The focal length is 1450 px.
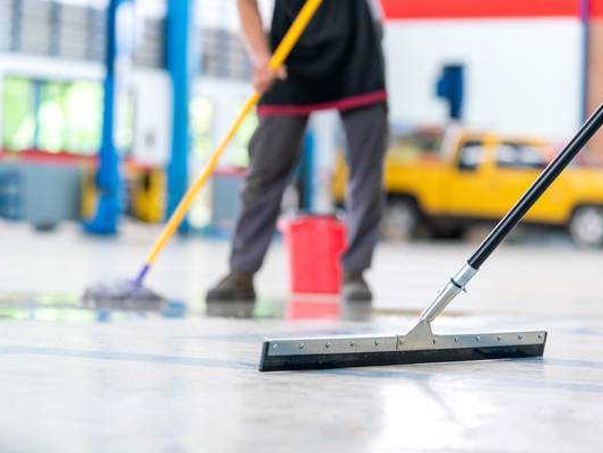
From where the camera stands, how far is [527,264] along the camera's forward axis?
10.9m

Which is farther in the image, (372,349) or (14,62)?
(14,62)

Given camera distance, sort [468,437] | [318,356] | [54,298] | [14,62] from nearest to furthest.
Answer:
[468,437] < [318,356] < [54,298] < [14,62]

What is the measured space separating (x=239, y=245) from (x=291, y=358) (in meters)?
2.42

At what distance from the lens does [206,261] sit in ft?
28.7

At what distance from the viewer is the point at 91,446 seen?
5.72ft

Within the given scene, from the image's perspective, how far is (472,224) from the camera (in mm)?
17476

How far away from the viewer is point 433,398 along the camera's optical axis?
7.65 feet

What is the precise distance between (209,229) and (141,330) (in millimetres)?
13344

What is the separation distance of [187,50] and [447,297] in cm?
1221

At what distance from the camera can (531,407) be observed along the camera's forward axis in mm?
2252

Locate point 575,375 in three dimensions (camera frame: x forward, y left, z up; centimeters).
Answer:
(276, -52, -28)

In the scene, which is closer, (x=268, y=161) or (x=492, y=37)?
(x=268, y=161)

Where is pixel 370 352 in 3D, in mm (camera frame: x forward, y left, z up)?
(2788, -133, -243)

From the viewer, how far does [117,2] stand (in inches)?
528

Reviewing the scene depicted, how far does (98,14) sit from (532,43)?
7.83 meters

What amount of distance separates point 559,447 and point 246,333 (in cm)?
171

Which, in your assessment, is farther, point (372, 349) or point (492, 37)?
point (492, 37)

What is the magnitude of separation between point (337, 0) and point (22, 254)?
3.94 m

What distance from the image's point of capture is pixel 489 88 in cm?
2514

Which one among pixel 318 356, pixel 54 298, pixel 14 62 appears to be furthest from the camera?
pixel 14 62

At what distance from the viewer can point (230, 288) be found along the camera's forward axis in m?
4.90

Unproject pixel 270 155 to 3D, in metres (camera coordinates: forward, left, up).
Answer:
(5.09, 0.11, 0.25)
